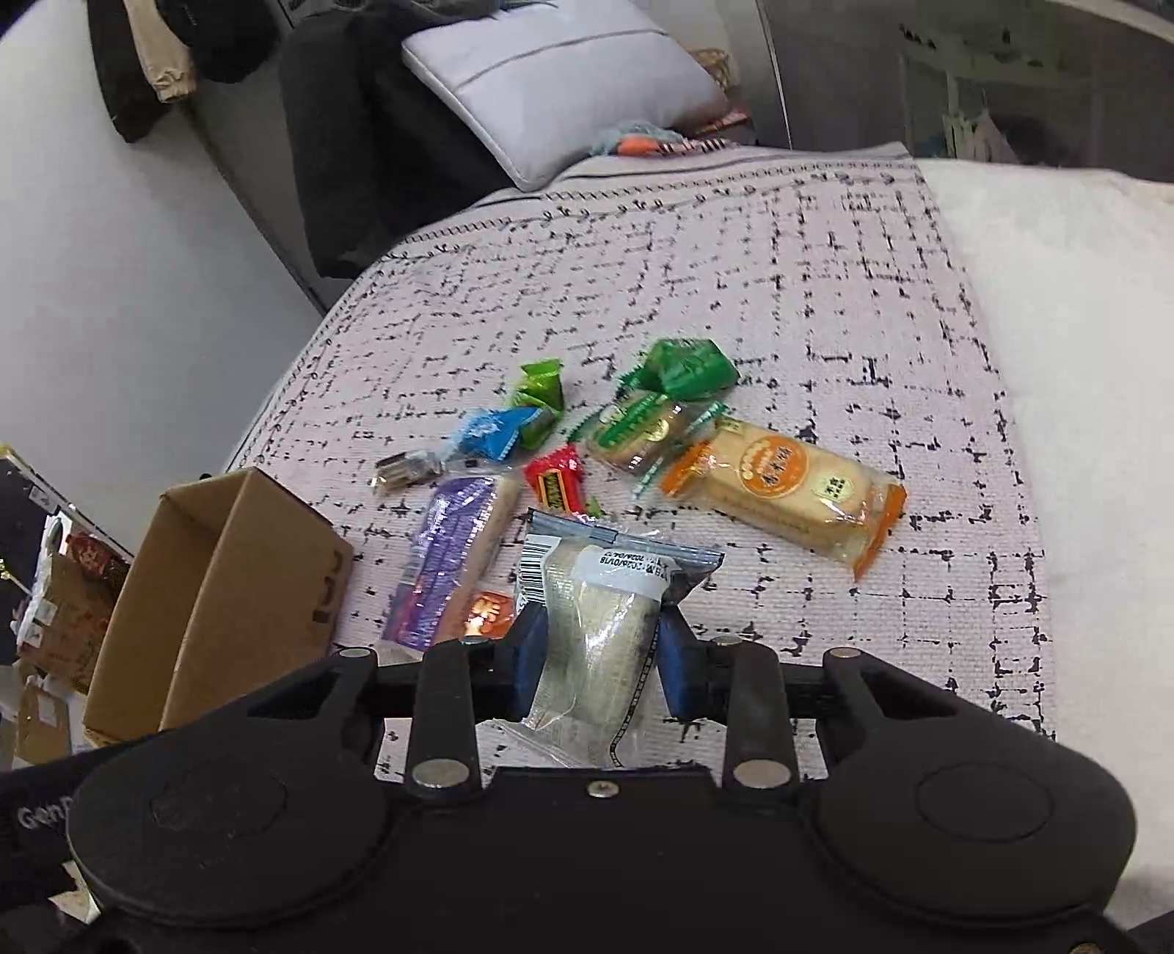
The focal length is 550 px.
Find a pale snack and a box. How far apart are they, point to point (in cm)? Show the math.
Pale snack: pixel (800, 492), depth ~ 22.5 cm
Box: pixel (234, 588), depth ~ 24.7 cm
Offset in the image plane ~ 29.1 cm
Depth offset = 24.7 - 22.5 = 2.2 cm
Straight-line distance = sqrt(offset in the image plane**2 + depth offset**2) = sqrt(29.1**2 + 2.2**2) = 29.2 cm
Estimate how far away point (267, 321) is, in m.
1.394
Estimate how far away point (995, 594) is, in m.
0.194
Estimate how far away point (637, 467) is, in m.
0.281
